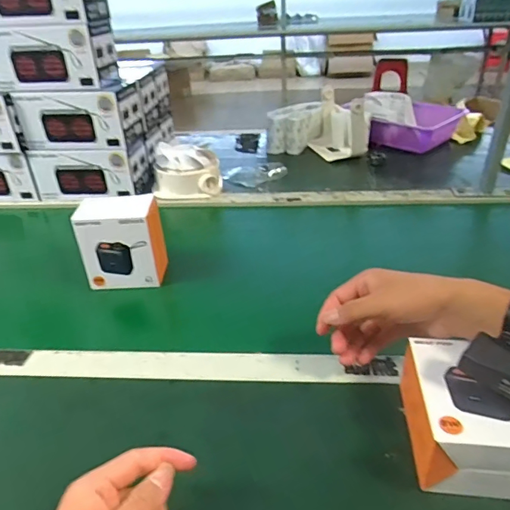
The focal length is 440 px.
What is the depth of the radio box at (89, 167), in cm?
87.6
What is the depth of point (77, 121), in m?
0.780
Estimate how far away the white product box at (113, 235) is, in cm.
61.5
